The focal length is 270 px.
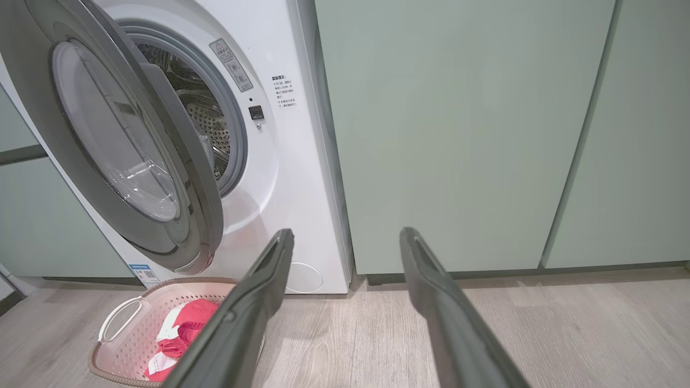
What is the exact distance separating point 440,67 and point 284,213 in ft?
1.289

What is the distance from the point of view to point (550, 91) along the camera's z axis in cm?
40.6

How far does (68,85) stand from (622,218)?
1122mm

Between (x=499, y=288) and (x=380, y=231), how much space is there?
37.3cm

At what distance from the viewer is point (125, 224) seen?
0.572 meters

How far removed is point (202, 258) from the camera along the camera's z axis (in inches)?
16.64

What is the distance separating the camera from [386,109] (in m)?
0.445

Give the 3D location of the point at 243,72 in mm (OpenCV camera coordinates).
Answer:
(-172, -242, 439)

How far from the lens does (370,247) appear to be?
61.4 cm

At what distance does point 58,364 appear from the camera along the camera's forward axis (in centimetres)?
66.2

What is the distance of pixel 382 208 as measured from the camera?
553 mm

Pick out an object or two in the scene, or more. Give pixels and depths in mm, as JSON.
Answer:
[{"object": "perforated metal drum", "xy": [208, 129], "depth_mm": 510}]

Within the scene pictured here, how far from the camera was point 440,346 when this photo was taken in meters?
0.068

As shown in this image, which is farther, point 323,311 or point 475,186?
point 323,311

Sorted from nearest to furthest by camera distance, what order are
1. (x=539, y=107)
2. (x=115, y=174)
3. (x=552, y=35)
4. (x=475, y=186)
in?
1. (x=552, y=35)
2. (x=539, y=107)
3. (x=475, y=186)
4. (x=115, y=174)

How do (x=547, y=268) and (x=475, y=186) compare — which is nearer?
(x=475, y=186)

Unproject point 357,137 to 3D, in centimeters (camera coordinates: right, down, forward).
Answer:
(2.1, -14.3, 47.5)

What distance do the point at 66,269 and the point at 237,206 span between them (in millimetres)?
723
